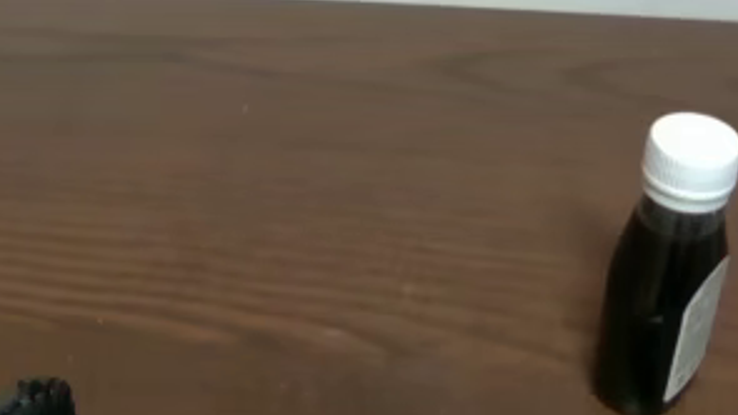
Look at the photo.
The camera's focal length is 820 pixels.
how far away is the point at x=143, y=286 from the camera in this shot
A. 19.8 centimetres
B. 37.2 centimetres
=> B.
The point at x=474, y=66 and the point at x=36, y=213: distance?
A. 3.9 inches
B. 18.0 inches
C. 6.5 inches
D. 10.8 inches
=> D.
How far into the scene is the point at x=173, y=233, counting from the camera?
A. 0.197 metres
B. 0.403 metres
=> B.
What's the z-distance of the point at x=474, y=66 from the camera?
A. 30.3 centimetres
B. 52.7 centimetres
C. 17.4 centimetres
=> B.
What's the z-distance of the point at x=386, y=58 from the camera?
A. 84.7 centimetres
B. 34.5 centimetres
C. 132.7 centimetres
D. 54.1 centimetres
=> D.
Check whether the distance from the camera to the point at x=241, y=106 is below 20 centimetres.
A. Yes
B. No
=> B.
